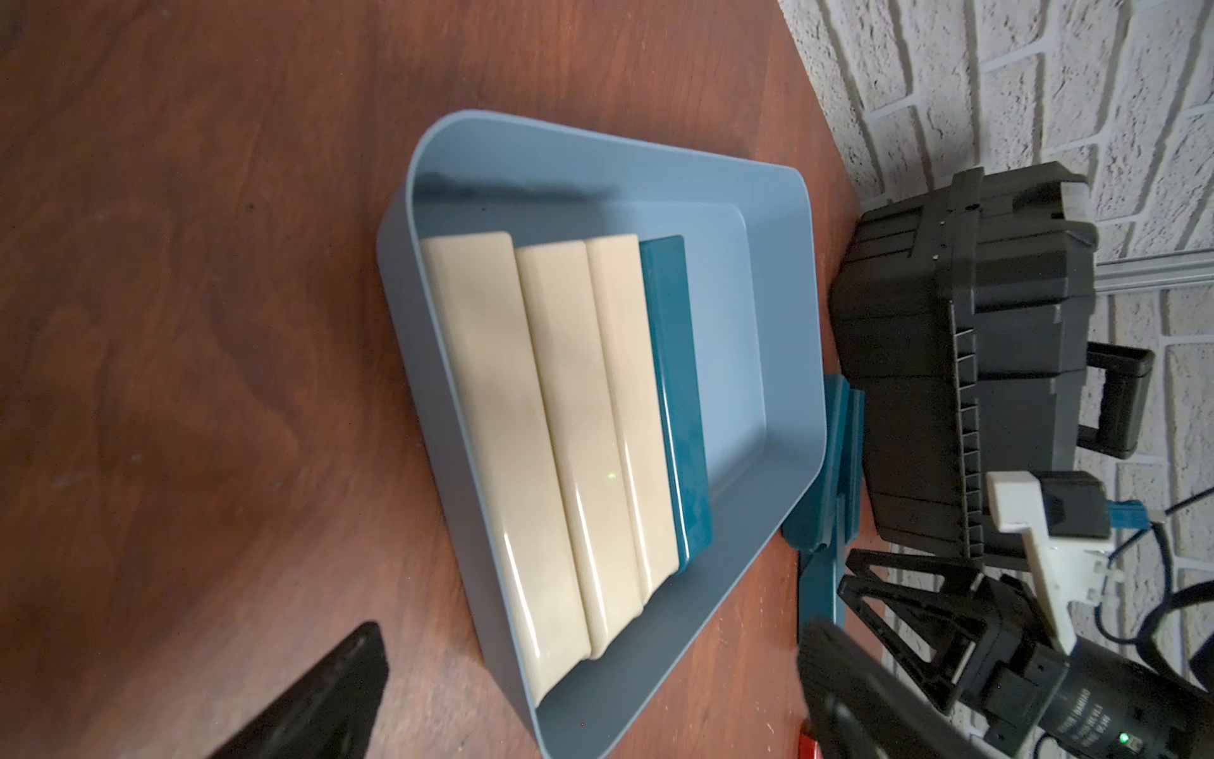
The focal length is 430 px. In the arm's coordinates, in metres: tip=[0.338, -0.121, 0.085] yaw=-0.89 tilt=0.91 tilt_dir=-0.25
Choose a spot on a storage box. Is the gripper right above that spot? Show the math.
Storage box: at (723, 297)
Going straight down, the gripper lands at: (503, 576)
Offset right in the picture: about 0.186 m
Offset up in the picture: about 0.109 m
Picture right, in the arm's axes = (cos(yaw), sin(yaw)) = (cos(-0.89), sin(-0.89)) = (0.629, -0.777)
Picture up, in the arm's axes = (-sin(yaw), cos(yaw)) = (0.777, 0.629)
Move = offset right * picture right + offset up * picture up = 0.186 * (0.629, -0.777) + 0.109 * (0.777, 0.629) = (0.202, -0.076) m
Goal = tip + move = (0.338, -0.121) + (0.202, -0.076) = (0.540, -0.197) m
Distance to move = sqrt(0.202^2 + (-0.076)^2) = 0.216 m
Lined up (within 0.02 m)? 0.216 >= 0.02, so no
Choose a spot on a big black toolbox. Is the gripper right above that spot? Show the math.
Big black toolbox: at (951, 362)
Going straight down, the gripper lands at: (503, 576)
Offset right in the picture: about 0.430 m
Offset up in the picture: about 0.076 m
Picture right, in the arm's axes = (cos(yaw), sin(yaw)) = (cos(-0.89), sin(-0.89)) = (0.629, -0.777)
Picture up, in the arm's axes = (-sin(yaw), cos(yaw)) = (0.777, 0.629)
Move = offset right * picture right + offset up * picture up = 0.430 * (0.629, -0.777) + 0.076 * (0.777, 0.629) = (0.330, -0.286) m
Goal = tip + move = (0.338, -0.121) + (0.330, -0.286) = (0.668, -0.407) m
Distance to move = sqrt(0.330^2 + (-0.286)^2) = 0.437 m
Lined up (within 0.02 m)? 0.437 >= 0.02, so no
